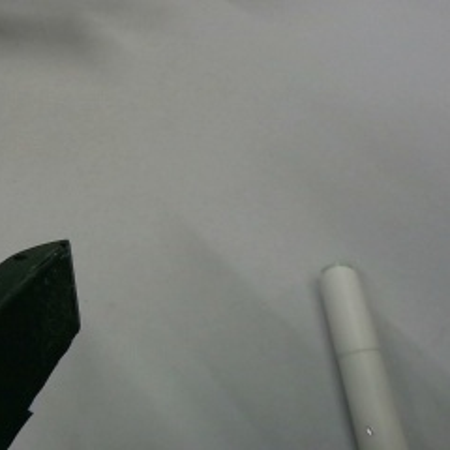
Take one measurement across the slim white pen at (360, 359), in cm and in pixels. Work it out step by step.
Actual span ≈ 1.2 cm
Edges: (340, 365), (379, 354)
Span in the image = √((379 − 340)² + (365 − 354)²) = 41 px
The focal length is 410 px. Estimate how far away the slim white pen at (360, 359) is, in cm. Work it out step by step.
Distance from the camera = focal length × actual span ÷ span in the image = 410 × 1.2 ÷ 41 = 12.0 cm
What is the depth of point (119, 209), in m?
0.152
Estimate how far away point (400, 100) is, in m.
0.174
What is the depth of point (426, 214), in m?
0.148
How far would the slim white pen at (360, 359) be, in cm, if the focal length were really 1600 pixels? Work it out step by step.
Distance from the camera = focal length × actual span ÷ span in the image = 1600 × 1.2 ÷ 41 = 46.8 cm
